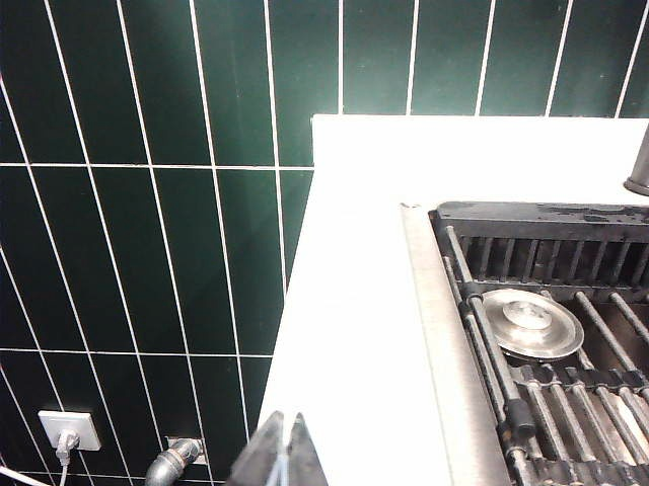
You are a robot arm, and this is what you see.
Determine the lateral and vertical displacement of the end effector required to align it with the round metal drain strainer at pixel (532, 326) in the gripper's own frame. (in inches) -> 6.4 inches to the right and 5.9 inches down
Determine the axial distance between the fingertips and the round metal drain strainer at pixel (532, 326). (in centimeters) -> 22.0 centimeters
